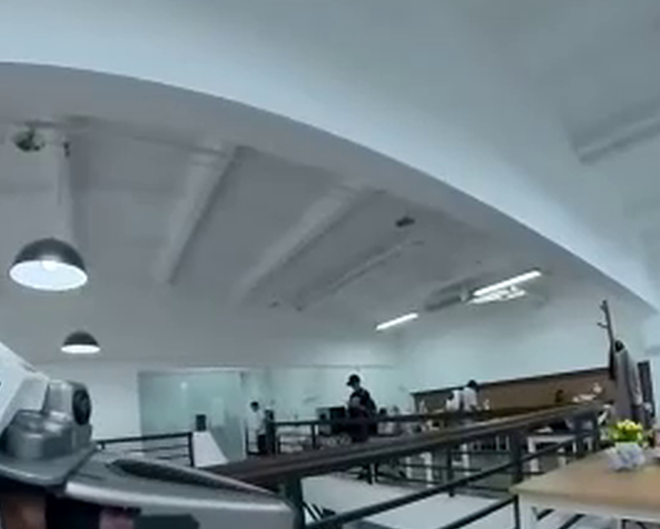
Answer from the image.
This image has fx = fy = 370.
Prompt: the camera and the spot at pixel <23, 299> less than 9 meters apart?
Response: yes

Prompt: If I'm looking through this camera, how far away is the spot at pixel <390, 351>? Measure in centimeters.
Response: around 649.7 centimeters

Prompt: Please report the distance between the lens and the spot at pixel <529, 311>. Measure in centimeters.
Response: around 649.6 centimeters

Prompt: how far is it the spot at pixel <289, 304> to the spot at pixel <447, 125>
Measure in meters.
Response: around 5.307 meters

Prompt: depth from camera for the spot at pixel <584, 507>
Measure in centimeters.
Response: around 88.2 centimeters

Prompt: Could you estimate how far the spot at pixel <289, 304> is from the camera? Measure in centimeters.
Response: around 701.0 centimeters

